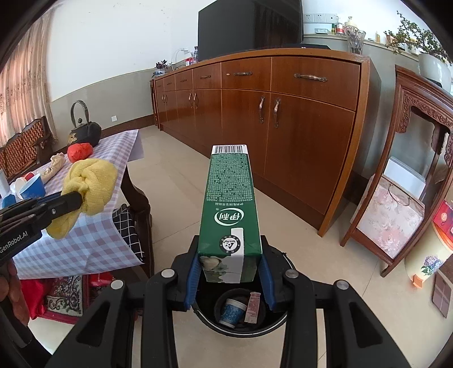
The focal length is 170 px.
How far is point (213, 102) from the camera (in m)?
1.002
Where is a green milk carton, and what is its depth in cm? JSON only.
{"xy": [230, 240], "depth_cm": 9.8}
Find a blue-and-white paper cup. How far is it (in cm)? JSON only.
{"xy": [235, 309], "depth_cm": 40.6}
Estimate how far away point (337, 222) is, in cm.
77.4
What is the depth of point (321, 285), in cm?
6.6
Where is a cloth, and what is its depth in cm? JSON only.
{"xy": [90, 177], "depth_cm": 13.5}
